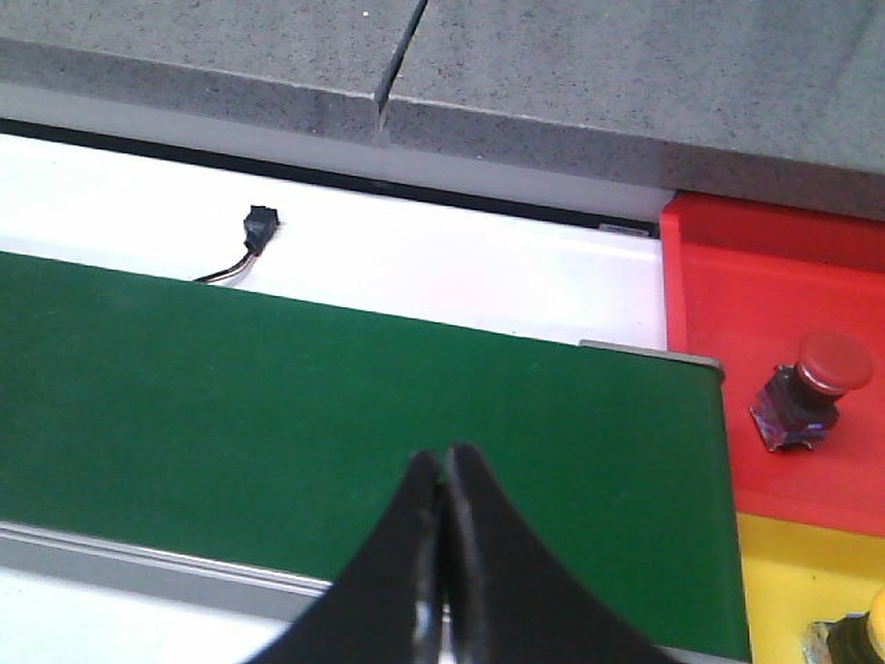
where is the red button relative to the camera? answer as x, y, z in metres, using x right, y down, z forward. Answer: (0.213, 0.027, 0.366)
